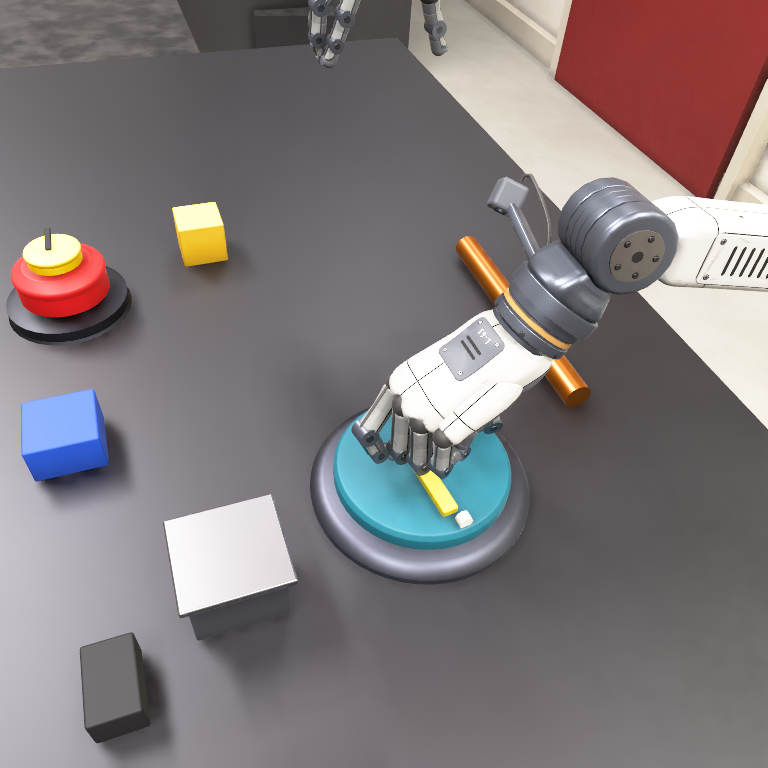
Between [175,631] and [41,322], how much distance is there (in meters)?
0.366

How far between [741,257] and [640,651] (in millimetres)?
289

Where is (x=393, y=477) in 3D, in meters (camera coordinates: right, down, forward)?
(0.008, 0.076, 0.565)

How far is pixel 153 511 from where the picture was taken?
57.4 centimetres

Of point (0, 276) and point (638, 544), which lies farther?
point (0, 276)

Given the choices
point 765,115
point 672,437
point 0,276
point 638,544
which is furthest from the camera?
point 765,115

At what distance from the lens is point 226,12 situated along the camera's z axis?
284.7 centimetres

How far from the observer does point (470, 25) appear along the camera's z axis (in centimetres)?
385.4

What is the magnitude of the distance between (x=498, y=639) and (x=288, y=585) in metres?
0.164

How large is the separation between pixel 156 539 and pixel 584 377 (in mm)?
437

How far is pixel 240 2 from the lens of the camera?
2.839 meters

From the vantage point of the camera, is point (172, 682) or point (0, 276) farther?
point (0, 276)

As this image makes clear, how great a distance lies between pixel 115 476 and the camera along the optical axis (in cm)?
59.6

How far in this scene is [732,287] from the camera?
1.519ft

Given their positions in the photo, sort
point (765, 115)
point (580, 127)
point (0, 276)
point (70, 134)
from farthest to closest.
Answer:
point (580, 127) → point (765, 115) → point (70, 134) → point (0, 276)

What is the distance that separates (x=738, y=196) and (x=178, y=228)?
2.398 metres

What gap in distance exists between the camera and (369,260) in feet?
2.726

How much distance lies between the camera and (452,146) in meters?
1.040

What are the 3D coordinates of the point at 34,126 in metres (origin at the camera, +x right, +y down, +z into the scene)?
(-0.509, -0.375, 1.013)

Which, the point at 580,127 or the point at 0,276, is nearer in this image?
the point at 0,276

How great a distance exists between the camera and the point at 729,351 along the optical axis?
2.072 metres

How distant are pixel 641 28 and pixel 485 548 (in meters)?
2.869

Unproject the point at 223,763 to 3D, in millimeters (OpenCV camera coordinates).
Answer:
(-103, 244, 447)
